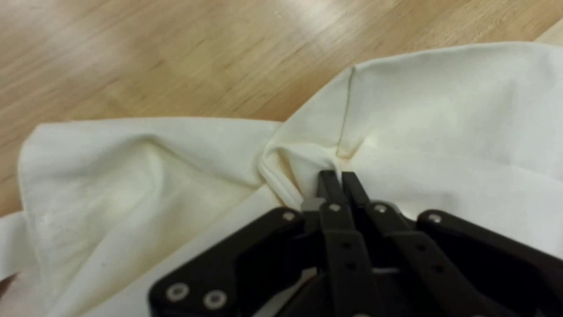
The spot at pixel [31, 73] is how far from the spot at pixel [85, 171]? I need it in cm.
=> 5.0 centimetres
Where along the depth axis is the spot at pixel [443, 127], counting from the camera? I need it in cm.
=> 19.0 centimetres
Determine the additional camera distance of the spot at pixel [172, 237] over the spot at pixel [283, 290]. I need it in cm.
=> 4.5 centimetres
Where along the depth axis is the spot at pixel [134, 291], counting from the camera? I need it in cm.
=> 15.3 centimetres
Depth of the spot at pixel [226, 184] from the viewer? I need it in cm.
=> 17.0 centimetres
